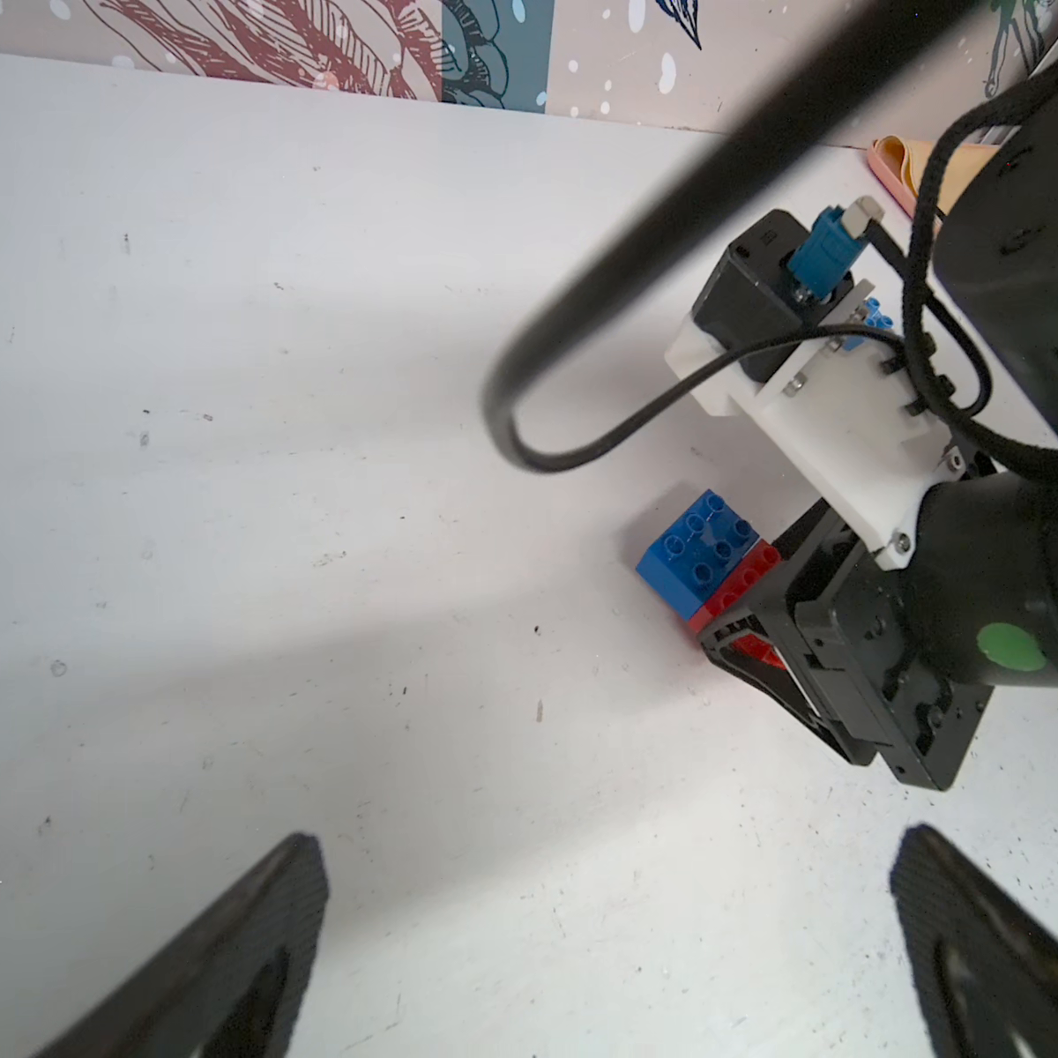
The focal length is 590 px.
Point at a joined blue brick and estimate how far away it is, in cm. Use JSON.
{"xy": [687, 563], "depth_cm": 26.8}
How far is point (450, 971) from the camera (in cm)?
19.6
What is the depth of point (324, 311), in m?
0.316
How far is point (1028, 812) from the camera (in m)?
0.288
